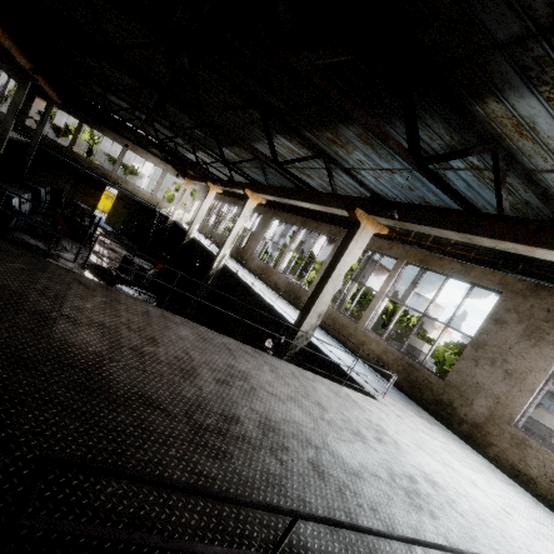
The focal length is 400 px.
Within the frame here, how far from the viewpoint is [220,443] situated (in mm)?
3302

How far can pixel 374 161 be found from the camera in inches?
502

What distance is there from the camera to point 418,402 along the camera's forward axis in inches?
424

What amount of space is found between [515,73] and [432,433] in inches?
256

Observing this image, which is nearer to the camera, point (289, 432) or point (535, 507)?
point (289, 432)

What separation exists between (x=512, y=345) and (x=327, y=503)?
7.96 meters

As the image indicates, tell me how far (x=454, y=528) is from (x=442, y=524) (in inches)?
8.3

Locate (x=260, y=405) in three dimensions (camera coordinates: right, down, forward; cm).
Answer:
(-20, 154, 463)

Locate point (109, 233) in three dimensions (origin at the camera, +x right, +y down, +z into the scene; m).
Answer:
(-15.70, -3.99, 36.68)

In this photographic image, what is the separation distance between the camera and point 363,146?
1211 cm

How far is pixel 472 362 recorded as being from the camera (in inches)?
398

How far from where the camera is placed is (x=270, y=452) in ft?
12.0

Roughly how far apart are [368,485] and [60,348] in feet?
11.0

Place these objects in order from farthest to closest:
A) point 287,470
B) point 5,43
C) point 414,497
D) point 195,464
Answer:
point 5,43 > point 414,497 > point 287,470 > point 195,464

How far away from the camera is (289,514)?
1.68m

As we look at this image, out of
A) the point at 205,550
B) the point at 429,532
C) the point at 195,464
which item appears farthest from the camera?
the point at 429,532

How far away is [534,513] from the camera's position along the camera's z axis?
263 inches

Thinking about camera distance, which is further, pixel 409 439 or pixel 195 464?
pixel 409 439

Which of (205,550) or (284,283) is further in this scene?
(284,283)

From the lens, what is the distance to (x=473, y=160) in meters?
9.40

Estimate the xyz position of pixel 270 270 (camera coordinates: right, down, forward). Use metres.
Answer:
(-0.41, -0.27, 21.82)

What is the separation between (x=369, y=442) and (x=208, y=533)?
3.81 meters

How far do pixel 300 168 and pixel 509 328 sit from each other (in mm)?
11406
